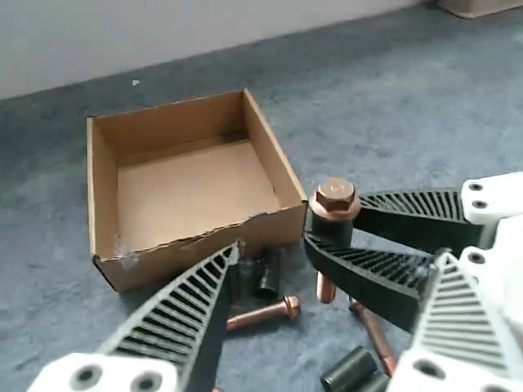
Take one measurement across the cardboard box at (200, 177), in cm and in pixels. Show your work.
True size ≈ 15.0 cm
Opposite edges: (89, 209), (283, 155)
Apparent size = √((283 − 89)² + (209 − 155)²) = 201 px
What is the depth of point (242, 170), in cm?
35.3
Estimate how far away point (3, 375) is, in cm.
24.3
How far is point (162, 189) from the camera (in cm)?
34.0
